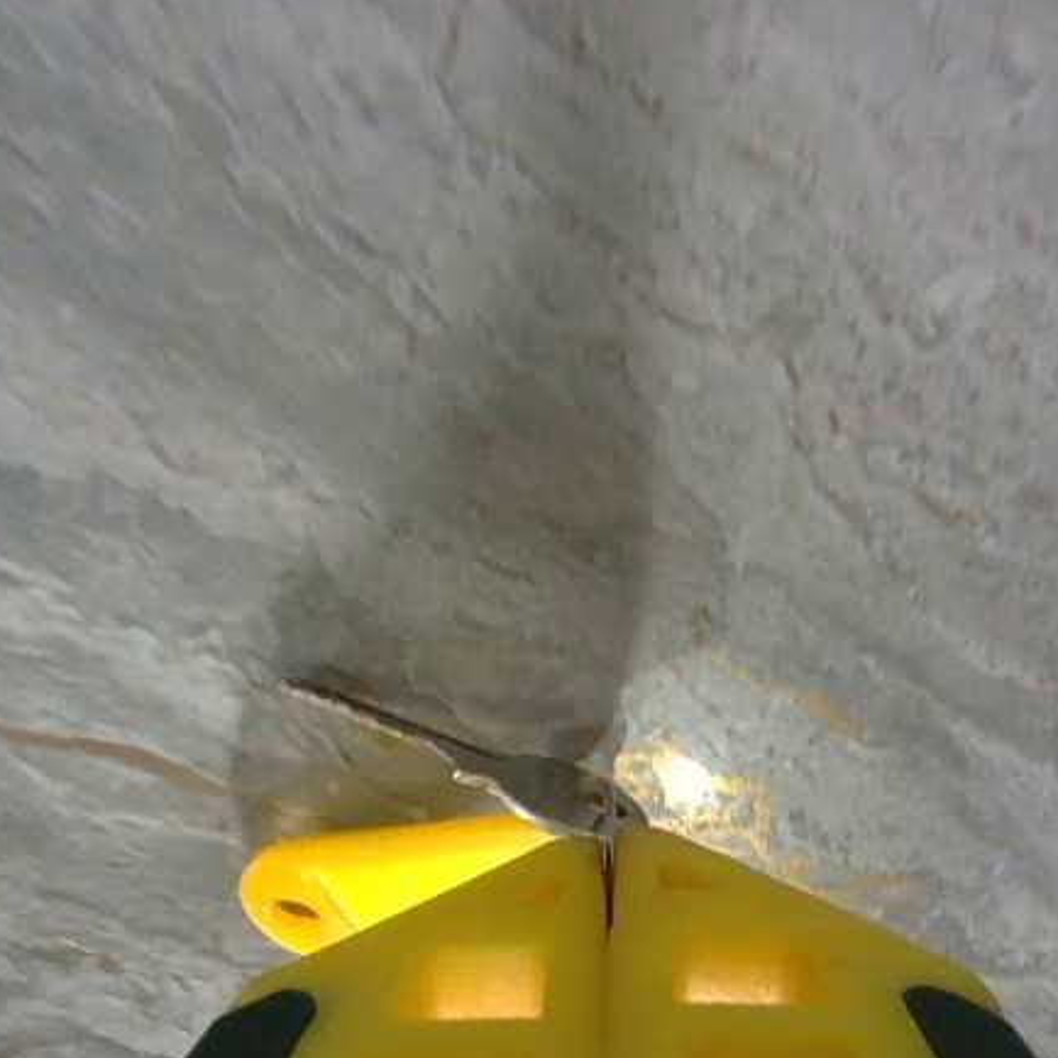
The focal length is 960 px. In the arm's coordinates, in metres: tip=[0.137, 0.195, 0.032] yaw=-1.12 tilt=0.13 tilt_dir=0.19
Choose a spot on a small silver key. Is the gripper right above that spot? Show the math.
Small silver key: at (475, 770)
Spot straight below the gripper: (599, 771)
Error right in the image ≈ -0.014 m
Error up in the image ≈ 0.000 m
Image right, in the arm's axes = (cos(yaw), sin(yaw)) = (cos(-1.12), sin(-1.12)) = (0.436, -0.900)
Image up, in the arm's axes = (-sin(yaw), cos(yaw)) = (0.900, 0.436)
Move = error right × image right + error up × image up = -0.014 × (0.436, -0.900) + 0.000 × (0.900, 0.436) = (-0.006, 0.013) m
New position = tip + move = (0.137, 0.195) + (-0.006, 0.013) = (0.131, 0.208) m
Length of the move = √((-0.006)² + 0.013²) = 0.014 m
Lined up (within 0.02 m)? 0.014 < 0.02, so yes
